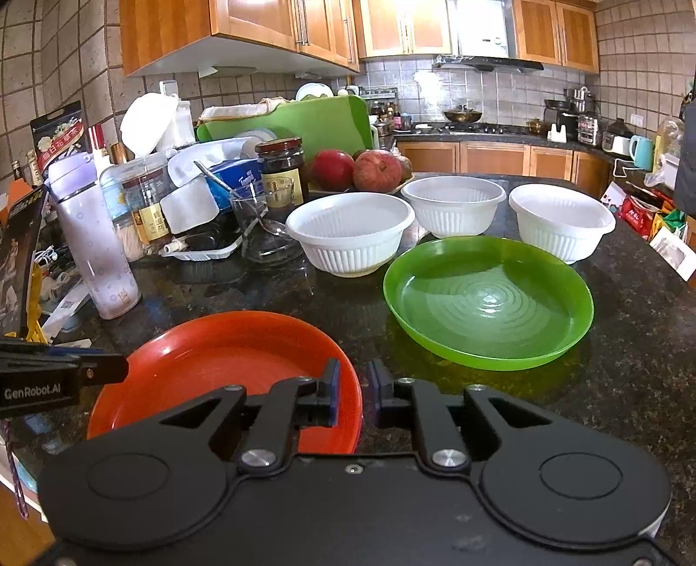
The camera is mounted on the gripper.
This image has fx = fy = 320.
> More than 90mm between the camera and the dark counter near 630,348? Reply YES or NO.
YES
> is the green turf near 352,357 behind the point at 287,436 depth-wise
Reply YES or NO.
This photo doesn't show any green turf.
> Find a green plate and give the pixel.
486,300
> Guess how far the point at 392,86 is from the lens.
Depth: 2569mm.
